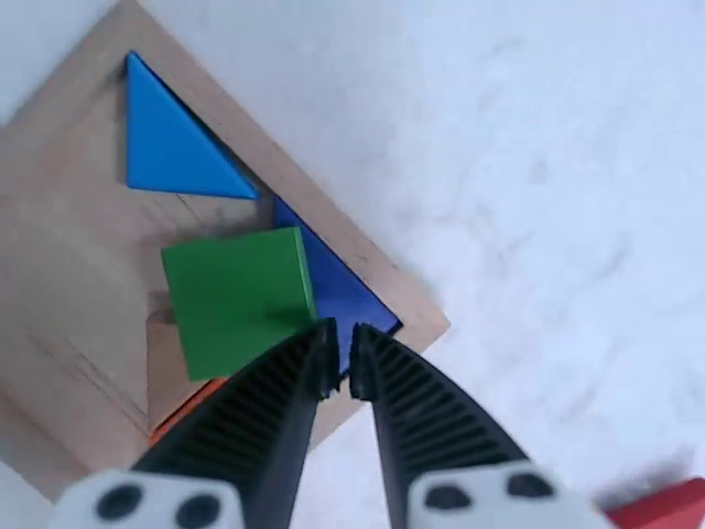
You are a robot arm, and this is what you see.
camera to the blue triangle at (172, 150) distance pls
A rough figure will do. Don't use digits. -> Five inches.
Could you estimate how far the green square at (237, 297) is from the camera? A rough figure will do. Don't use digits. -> Five inches.
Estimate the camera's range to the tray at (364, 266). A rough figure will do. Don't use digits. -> Five inches.
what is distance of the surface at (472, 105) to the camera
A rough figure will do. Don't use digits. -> Five inches.
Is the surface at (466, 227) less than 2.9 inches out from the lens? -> Nope.
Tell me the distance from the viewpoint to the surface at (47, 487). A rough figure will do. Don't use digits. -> Six inches.
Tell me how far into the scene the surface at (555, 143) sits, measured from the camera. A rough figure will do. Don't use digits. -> Six inches.
